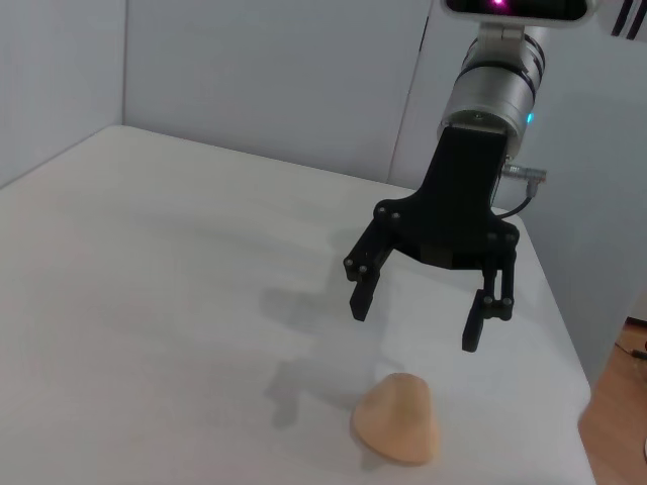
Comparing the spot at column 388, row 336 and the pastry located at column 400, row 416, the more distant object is the spot at column 388, row 336.
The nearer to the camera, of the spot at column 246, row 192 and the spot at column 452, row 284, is the spot at column 452, row 284.
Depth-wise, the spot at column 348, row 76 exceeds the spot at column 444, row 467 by 40.8cm.
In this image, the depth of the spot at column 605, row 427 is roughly 142.9cm.
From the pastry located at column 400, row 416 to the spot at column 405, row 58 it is 52.2cm.
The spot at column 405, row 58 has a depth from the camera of 79.3cm.
